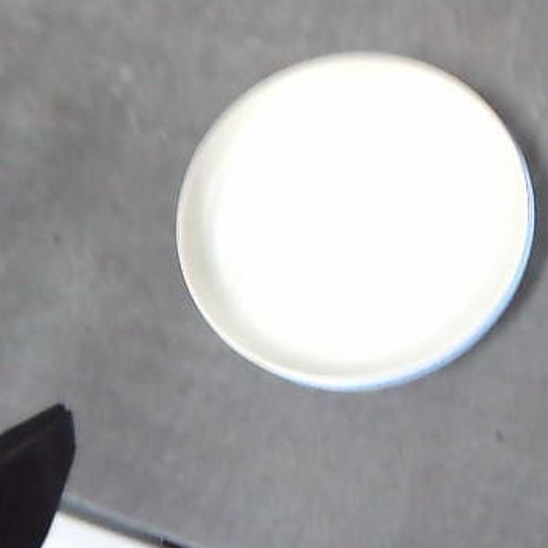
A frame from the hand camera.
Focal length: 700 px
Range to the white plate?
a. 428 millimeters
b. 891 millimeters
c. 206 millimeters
a
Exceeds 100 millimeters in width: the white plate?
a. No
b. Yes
b
